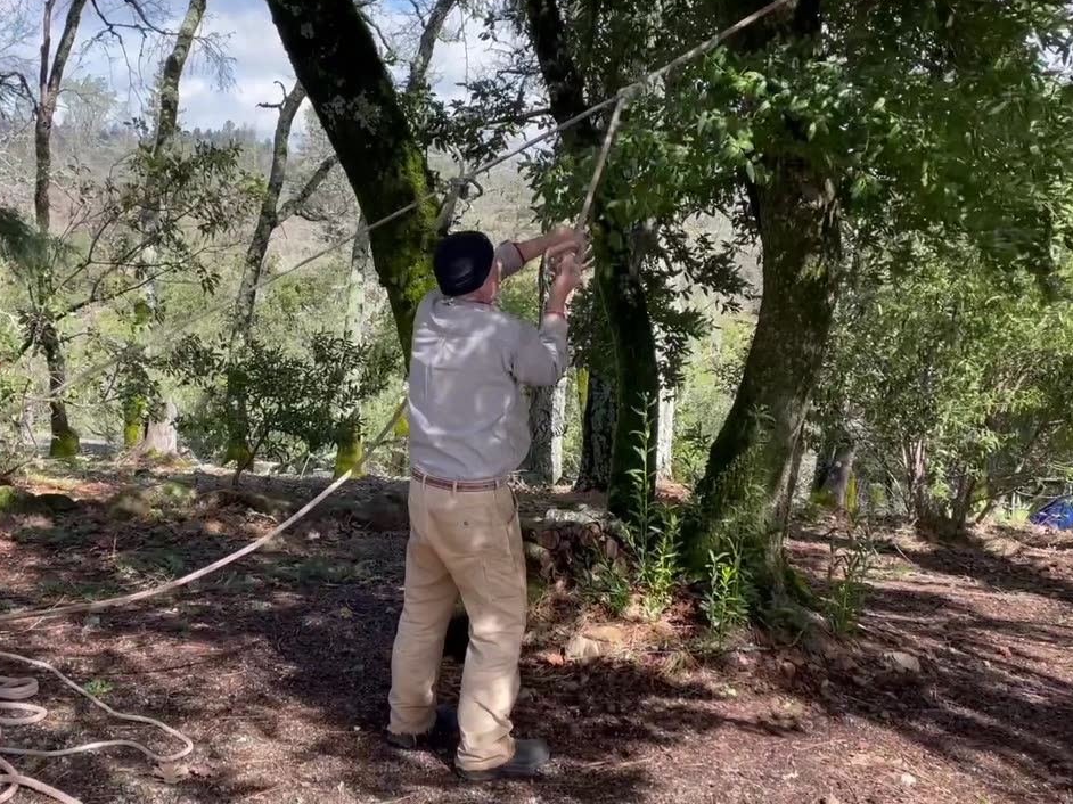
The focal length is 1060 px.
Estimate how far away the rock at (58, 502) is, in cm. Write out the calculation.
Edge pixels: (33, 503), (77, 503)
Physical size ≈ 32.0 cm
Apparent size = 77 - 33 = 44 px
Distance = focal length · physical size / apparent size = 1060 · 32.0 / 44 = 770.9 cm
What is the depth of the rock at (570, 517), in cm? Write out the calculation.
Edge pixels: (544, 516), (603, 516)
Physical size ≈ 27.3 cm
Apparent size = 603 - 544 = 59 px
Distance = focal length · physical size / apparent size = 1060 · 27.3 / 59 = 490.5 cm
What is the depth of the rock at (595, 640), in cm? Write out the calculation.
Edge pixels: (564, 648), (626, 634)
Physical size ≈ 25.5 cm
Apparent size = √((626 - 564)² + (648 - 634)²) = 64 px
Distance = focal length · physical size / apparent size = 1060 · 25.5 / 64 = 422.3 cm
